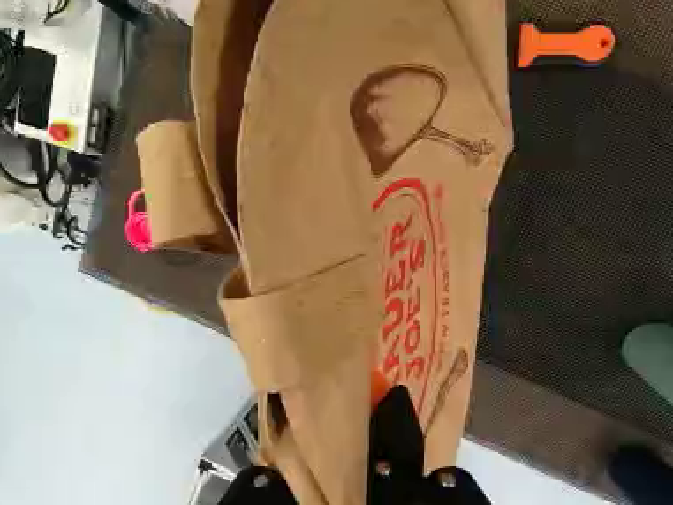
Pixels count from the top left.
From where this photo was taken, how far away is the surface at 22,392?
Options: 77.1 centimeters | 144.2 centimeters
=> 144.2 centimeters
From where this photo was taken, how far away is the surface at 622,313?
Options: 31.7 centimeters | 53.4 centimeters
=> 53.4 centimeters
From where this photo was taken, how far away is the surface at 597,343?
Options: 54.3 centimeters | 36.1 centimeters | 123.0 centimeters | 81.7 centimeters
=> 54.3 centimeters
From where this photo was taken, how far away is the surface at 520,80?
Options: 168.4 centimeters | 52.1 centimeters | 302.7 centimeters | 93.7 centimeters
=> 52.1 centimeters
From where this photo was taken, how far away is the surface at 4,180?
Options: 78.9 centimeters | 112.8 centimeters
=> 78.9 centimeters
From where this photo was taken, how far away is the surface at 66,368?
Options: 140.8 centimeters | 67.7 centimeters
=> 140.8 centimeters
